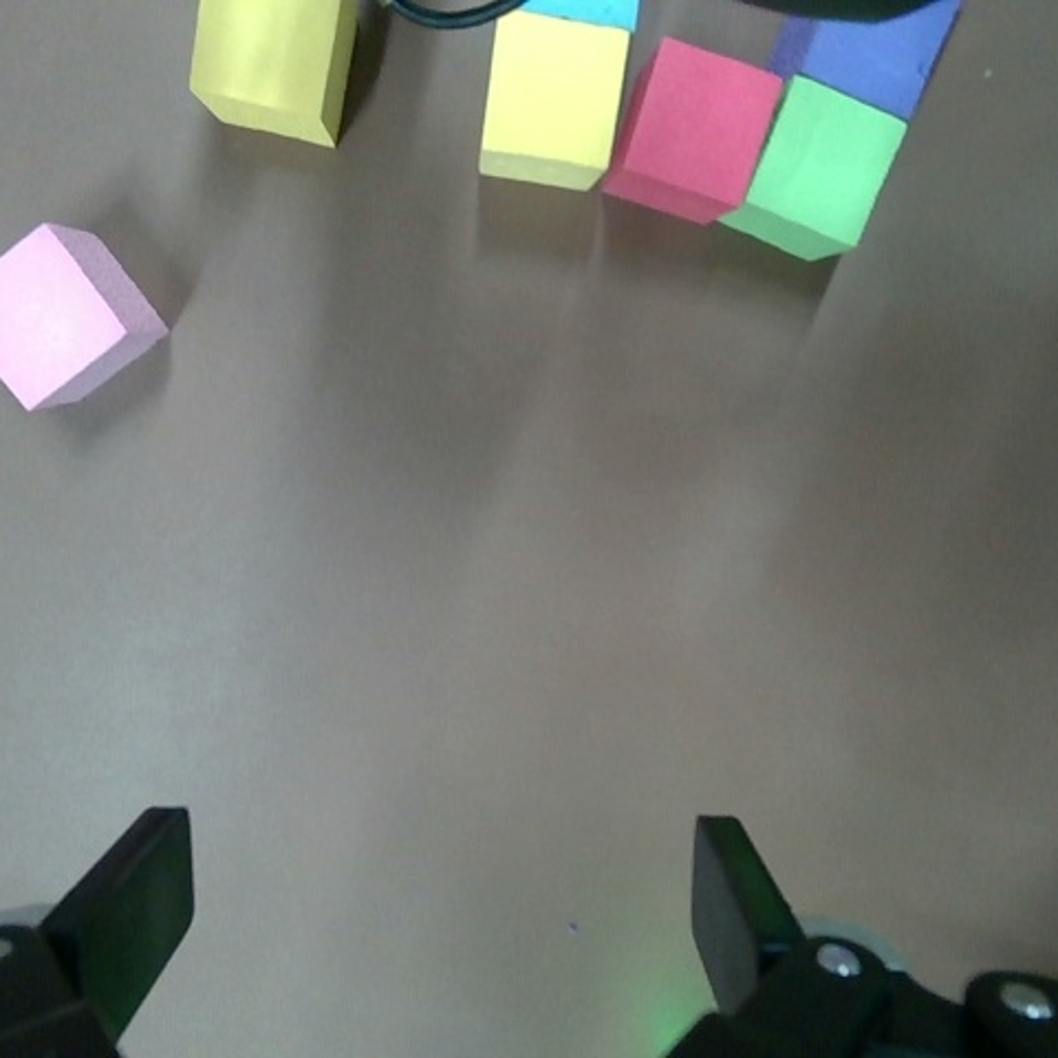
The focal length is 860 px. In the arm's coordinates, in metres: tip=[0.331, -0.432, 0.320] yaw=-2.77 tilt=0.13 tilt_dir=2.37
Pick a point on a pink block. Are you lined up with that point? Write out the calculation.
Pink block: at (54, 314)
Spot straight below the gripper: (449, 530)
Error right in the picture ≈ -0.180 m
Error up in the picture ≈ 0.119 m
Picture right, in the arm's axes = (cos(yaw), sin(yaw)) = (cos(-2.77), sin(-2.77)) = (-0.932, -0.363)
Picture up, in the arm's axes = (-sin(yaw), cos(yaw)) = (0.363, -0.932)
Move = error right · picture right + error up · picture up = -0.180 · (-0.932, -0.363) + 0.119 · (0.363, -0.932) = (0.211, -0.046) m
Target = tip + move = (0.331, -0.432) + (0.211, -0.046) = (0.542, -0.478) m
Distance to move = √(0.211² + (-0.046)²) = 0.216 m
Lined up (within 0.02 m)? 0.216 ≥ 0.02, so no
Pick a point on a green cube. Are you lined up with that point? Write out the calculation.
Green cube: at (832, 148)
Spot straight below the gripper: (449, 530)
Error right in the picture ≈ 0.184 m
Error up in the picture ≈ 0.190 m
Picture right, in the arm's axes = (cos(yaw), sin(yaw)) = (cos(-2.77), sin(-2.77)) = (-0.932, -0.363)
Picture up, in the arm's axes = (-sin(yaw), cos(yaw)) = (0.363, -0.932)
Move = error right · picture right + error up · picture up = 0.184 · (-0.932, -0.363) + 0.190 · (0.363, -0.932) = (-0.103, -0.244) m
Target = tip + move = (0.331, -0.432) + (-0.103, -0.244) = (0.228, -0.676) m
Distance to move = √((-0.103)² + (-0.244)²) = 0.265 m
Lined up (within 0.02 m)? 0.265 ≥ 0.02, so no
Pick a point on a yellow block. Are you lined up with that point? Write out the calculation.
Yellow block: at (267, 56)
Spot straight below the gripper: (449, 530)
Error right in the picture ≈ -0.074 m
Error up in the picture ≈ 0.228 m
Picture right, in the arm's axes = (cos(yaw), sin(yaw)) = (cos(-2.77), sin(-2.77)) = (-0.932, -0.363)
Picture up, in the arm's axes = (-sin(yaw), cos(yaw)) = (0.363, -0.932)
Move = error right · picture right + error up · picture up = -0.074 · (-0.932, -0.363) + 0.228 · (0.363, -0.932) = (0.152, -0.186) m
Target = tip + move = (0.331, -0.432) + (0.152, -0.186) = (0.483, -0.618) m
Distance to move = √(0.152² + (-0.186)²) = 0.240 m
Lined up (within 0.02 m)? 0.240 ≥ 0.02, so no
